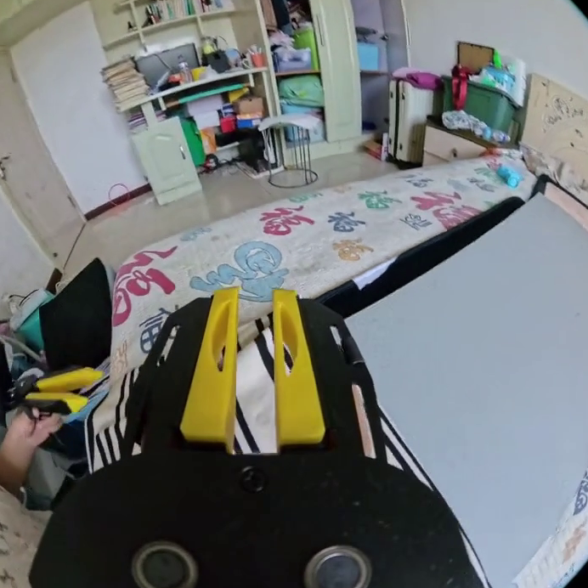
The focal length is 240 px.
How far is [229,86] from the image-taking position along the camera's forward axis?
1.963 m

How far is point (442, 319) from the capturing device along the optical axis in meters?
0.417

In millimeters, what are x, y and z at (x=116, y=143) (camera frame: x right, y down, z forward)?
(-2234, -2030, 2206)

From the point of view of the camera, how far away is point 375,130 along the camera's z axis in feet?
9.945

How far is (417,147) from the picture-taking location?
227.0 centimetres

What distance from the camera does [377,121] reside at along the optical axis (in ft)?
9.744

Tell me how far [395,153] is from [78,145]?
159.53 inches

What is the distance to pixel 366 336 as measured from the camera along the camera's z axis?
397mm

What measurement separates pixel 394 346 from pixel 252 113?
2.934m

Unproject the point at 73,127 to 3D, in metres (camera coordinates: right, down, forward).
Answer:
(-2.708, -2.215, 1.742)

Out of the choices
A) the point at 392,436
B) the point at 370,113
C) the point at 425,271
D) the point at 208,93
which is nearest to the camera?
the point at 392,436

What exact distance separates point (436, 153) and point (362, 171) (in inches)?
36.24

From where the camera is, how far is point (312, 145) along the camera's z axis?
2.750 meters

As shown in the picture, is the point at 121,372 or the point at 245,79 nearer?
the point at 121,372

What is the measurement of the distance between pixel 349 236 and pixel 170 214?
230.3cm

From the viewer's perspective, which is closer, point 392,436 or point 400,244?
point 392,436

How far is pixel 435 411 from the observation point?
1.021 ft

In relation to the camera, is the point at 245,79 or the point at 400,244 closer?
the point at 400,244

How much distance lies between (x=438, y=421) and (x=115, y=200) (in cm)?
397.0

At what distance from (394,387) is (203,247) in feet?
1.769

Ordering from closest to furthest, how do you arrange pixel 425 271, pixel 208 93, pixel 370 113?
pixel 425 271 < pixel 208 93 < pixel 370 113

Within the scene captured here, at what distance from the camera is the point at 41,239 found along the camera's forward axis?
155.1 centimetres

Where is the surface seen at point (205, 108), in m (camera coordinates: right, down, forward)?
(-0.964, -2.233, 2.228)
